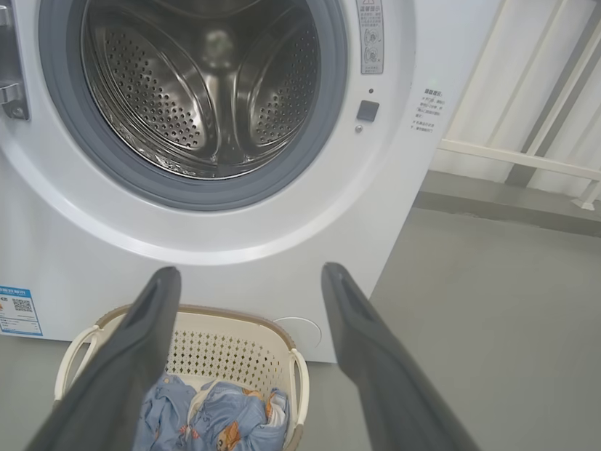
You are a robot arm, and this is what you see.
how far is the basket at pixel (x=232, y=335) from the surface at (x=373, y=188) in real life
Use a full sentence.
The vector from the surface at (x=373, y=188) to the basket at pixel (x=232, y=335) has a length of 11.9 in.
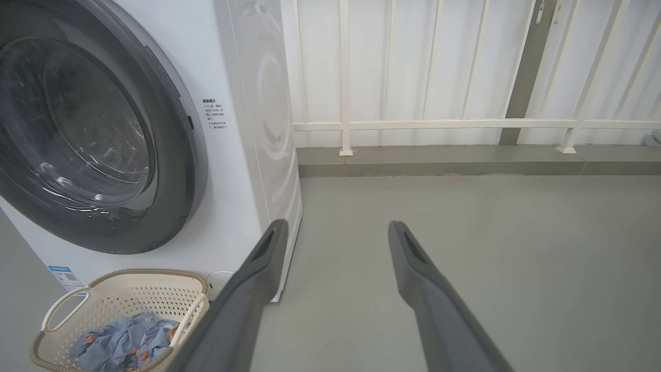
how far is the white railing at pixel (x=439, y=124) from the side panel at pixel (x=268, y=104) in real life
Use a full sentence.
The vector from the side panel at pixel (x=268, y=104) to the white railing at pixel (x=439, y=124) has a length of 35.8 in.
